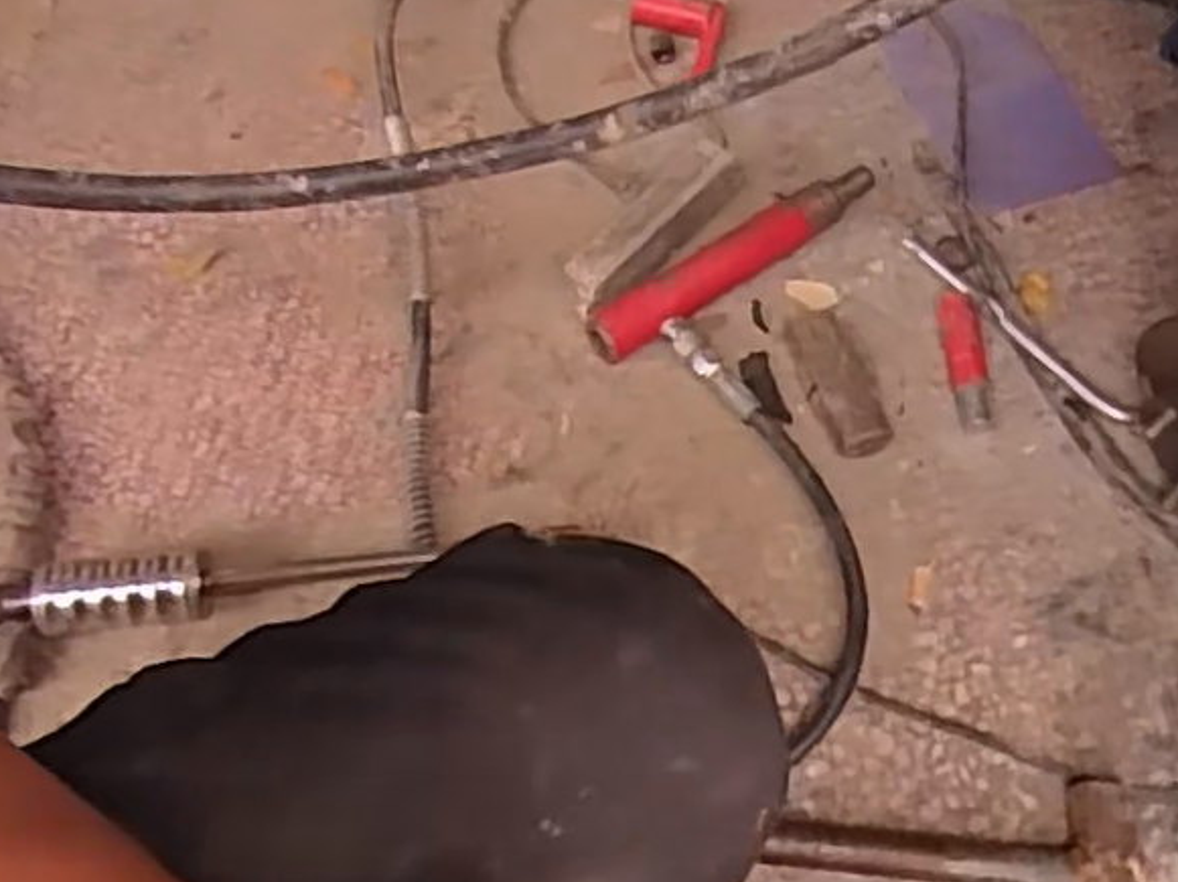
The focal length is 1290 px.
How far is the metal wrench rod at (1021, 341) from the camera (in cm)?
98.6
